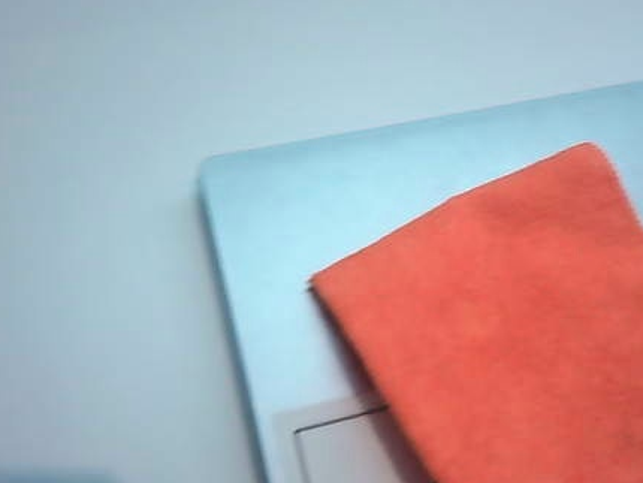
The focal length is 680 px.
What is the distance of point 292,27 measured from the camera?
41.2 centimetres

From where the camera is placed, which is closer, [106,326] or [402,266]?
[402,266]

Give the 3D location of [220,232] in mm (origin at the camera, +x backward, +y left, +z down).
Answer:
(-319, 47, -4)

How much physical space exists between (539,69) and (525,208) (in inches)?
5.19

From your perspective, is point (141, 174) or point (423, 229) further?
point (141, 174)

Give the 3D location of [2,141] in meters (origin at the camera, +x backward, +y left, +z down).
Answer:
(-0.364, 0.165, -0.052)

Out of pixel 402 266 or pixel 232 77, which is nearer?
pixel 402 266

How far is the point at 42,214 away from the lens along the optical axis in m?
0.345

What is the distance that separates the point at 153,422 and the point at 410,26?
27.4 cm

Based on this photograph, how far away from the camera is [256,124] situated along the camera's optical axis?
1.236ft

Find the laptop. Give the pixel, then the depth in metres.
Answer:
(262,234), 0.320 metres

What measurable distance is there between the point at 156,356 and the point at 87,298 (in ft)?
0.146

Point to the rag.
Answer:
(548,359)

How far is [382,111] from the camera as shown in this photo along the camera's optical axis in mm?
385

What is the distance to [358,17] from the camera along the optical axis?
1.373 feet

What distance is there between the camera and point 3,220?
0.342 m

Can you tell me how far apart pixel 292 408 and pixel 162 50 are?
227 mm

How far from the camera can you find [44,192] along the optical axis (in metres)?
0.351

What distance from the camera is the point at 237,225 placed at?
1.054 ft
